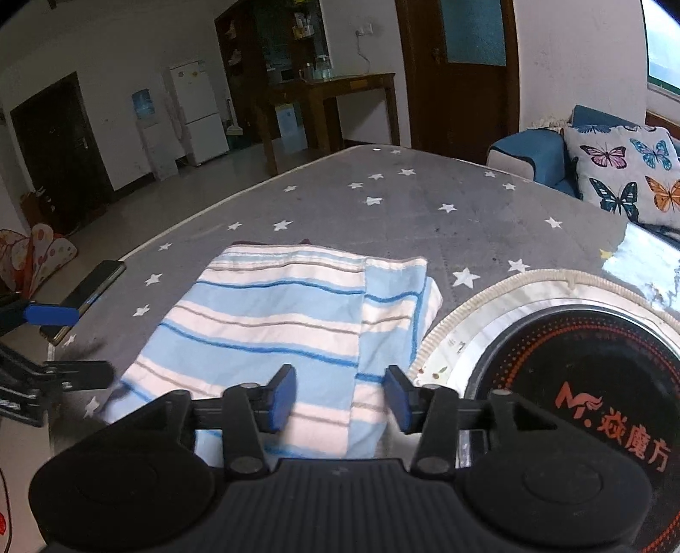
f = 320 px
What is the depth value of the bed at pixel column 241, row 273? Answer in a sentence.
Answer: I don't see any bed in this image.
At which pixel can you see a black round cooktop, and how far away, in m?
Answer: column 588, row 384, 0.166 m
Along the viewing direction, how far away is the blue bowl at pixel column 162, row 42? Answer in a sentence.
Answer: There isn't a blue bowl in this view.
